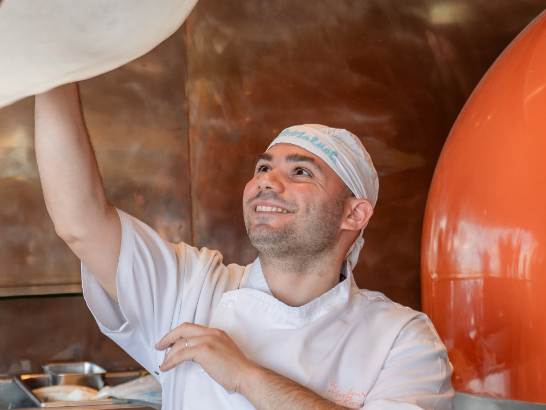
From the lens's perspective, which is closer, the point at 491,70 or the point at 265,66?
the point at 491,70

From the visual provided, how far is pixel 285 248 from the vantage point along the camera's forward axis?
5.34ft

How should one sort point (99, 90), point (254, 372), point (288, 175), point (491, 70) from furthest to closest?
1. point (99, 90)
2. point (491, 70)
3. point (288, 175)
4. point (254, 372)

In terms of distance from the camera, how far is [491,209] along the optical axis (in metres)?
2.08

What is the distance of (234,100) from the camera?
3041 millimetres

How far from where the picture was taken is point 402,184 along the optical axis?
3202mm

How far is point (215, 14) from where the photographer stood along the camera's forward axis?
3.04 metres

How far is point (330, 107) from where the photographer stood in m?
3.13

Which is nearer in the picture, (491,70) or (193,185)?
(491,70)

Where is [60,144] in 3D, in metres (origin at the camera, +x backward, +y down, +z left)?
(-1.40, -0.09, 0.33)

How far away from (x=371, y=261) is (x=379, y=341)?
157 centimetres

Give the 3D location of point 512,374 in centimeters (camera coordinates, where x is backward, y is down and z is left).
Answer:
(-207, 37, -53)

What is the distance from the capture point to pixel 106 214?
1513mm

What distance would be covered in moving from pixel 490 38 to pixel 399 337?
1.95 m

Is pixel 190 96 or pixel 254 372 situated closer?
pixel 254 372

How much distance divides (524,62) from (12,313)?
1.65 meters

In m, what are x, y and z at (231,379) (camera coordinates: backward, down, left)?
(-1.43, 0.27, 0.06)

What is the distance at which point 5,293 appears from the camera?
2785mm

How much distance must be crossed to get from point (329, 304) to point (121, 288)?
374mm

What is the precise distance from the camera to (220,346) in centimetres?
146

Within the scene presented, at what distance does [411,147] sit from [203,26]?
2.71ft

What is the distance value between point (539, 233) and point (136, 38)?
1.09 metres

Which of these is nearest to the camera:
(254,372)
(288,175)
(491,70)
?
(254,372)
